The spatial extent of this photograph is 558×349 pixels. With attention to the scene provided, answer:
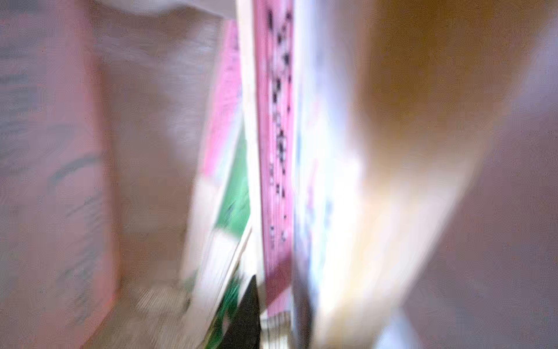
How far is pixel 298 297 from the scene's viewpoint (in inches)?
3.09

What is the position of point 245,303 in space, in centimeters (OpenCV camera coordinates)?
(-1.3, 4.4, 7.2)

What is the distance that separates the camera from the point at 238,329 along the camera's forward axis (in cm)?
6.2

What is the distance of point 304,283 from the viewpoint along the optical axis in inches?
3.06

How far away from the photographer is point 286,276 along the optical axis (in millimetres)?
80

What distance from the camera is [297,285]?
0.082m

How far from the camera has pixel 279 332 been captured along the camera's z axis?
0.249ft

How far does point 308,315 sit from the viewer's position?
71 mm

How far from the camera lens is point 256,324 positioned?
65 mm

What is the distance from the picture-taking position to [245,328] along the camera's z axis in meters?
0.063
